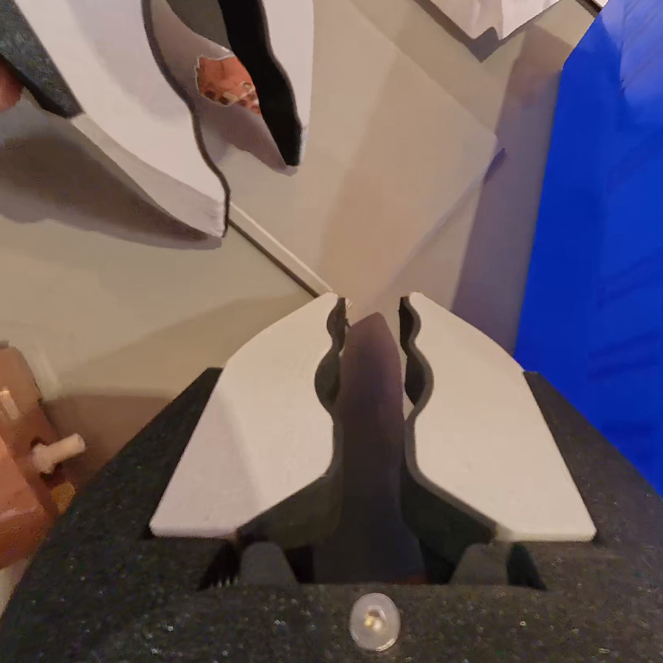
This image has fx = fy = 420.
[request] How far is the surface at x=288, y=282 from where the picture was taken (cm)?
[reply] Approx. 16.0 centimeters.
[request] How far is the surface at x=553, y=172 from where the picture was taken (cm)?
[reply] Approx. 18.8 centimeters.
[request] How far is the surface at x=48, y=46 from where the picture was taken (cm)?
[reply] Approx. 8.9 centimeters.
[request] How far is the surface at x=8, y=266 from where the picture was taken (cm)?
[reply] Approx. 14.2 centimeters.
